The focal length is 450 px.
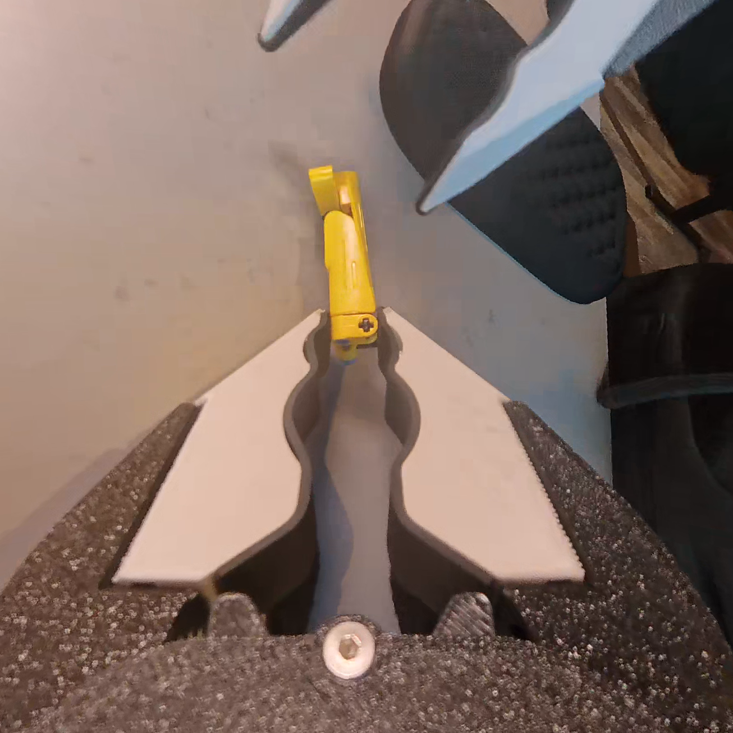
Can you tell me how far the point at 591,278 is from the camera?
25.2cm

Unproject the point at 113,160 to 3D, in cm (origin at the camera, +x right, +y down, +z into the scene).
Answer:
(-7.5, -6.1, 13.3)

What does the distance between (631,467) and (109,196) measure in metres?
0.259

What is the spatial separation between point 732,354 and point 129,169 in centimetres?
28.7

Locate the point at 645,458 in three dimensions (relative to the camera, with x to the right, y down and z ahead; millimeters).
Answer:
(142, 47, 231)

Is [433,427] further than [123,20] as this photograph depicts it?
No

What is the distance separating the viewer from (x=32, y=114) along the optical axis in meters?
0.123

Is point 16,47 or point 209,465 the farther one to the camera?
point 16,47

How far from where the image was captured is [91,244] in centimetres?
12.5

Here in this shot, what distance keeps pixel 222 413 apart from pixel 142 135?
0.102 meters

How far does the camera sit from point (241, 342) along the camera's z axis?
0.473 ft

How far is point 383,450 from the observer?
0.546 ft

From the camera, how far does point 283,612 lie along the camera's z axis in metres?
0.133

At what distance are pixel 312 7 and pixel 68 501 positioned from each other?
15.7 cm

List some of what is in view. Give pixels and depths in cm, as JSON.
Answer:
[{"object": "pale desk", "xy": [27, 116], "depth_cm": 12.2}]

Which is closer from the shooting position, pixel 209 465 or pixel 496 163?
pixel 209 465

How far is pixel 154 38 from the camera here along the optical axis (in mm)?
148

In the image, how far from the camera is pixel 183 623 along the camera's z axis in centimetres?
5.9
